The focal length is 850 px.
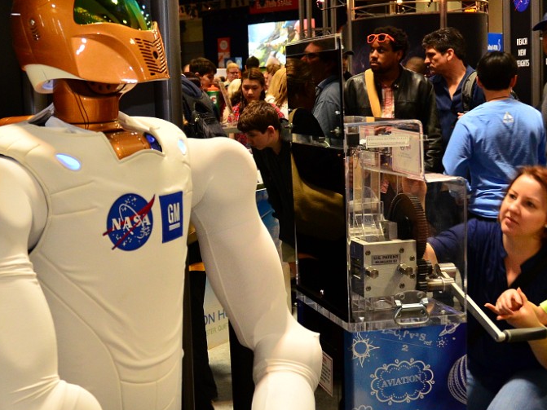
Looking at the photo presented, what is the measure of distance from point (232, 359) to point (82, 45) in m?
1.07

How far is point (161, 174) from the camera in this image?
1404 millimetres

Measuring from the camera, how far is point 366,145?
233 centimetres

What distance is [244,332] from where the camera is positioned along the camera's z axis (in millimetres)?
1594

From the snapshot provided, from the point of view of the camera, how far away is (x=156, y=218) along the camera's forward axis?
138 cm

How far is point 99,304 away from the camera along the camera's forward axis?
1.32 meters

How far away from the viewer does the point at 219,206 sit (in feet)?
5.11

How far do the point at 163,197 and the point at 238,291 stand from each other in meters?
0.27

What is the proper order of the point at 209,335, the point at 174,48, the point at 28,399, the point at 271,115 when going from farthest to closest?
1. the point at 209,335
2. the point at 271,115
3. the point at 174,48
4. the point at 28,399

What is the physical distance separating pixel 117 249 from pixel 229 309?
0.35 metres

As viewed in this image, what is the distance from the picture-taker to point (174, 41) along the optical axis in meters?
2.00

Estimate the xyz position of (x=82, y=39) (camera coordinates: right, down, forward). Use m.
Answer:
(-0.29, -0.25, 1.30)

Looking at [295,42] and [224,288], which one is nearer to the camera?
[224,288]

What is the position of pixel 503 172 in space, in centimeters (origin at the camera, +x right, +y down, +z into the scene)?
(99, -14, 372)

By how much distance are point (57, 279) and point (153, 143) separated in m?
0.28

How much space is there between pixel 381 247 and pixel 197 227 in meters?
0.81

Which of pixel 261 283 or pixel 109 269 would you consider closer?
pixel 109 269

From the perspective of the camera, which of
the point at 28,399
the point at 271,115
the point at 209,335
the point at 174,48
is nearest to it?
the point at 28,399

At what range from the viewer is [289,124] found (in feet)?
9.18

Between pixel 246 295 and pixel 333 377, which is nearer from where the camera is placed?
pixel 246 295

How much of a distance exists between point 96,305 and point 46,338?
0.45ft

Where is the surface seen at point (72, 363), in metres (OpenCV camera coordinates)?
(-0.32, 0.25, 1.33)

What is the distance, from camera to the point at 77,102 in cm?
137
